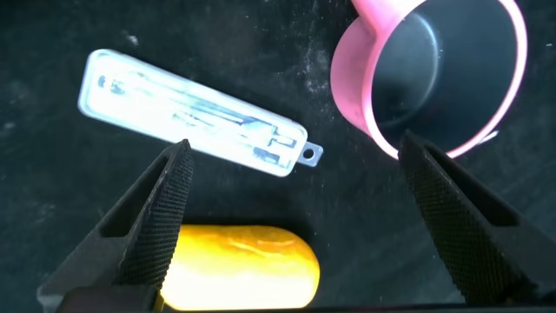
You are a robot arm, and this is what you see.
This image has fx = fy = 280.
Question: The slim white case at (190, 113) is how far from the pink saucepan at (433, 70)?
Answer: 6.4 inches

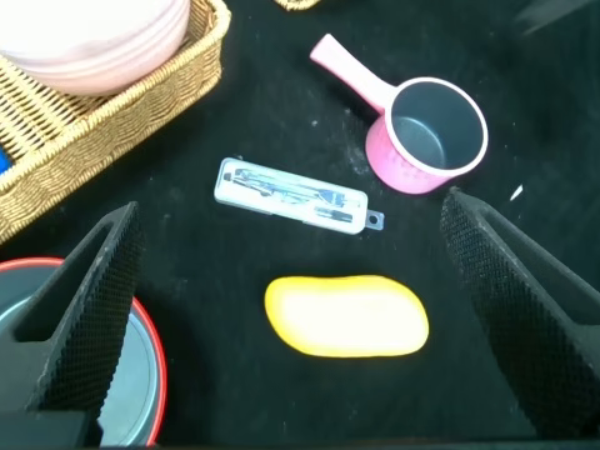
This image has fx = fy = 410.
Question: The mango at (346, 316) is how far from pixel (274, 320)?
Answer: 1.9 inches

